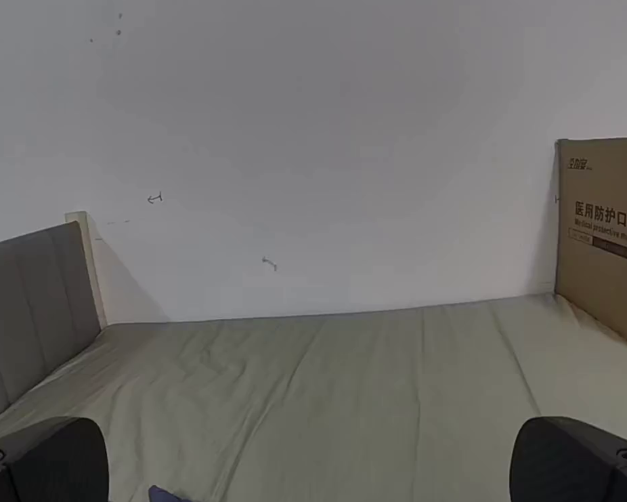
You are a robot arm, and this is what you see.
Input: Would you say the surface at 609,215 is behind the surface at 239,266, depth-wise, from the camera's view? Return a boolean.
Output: False
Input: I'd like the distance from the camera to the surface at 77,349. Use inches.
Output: About 37.5 inches from the camera.
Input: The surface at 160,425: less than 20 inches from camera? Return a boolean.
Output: False
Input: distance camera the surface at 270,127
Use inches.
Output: That's 41.0 inches.
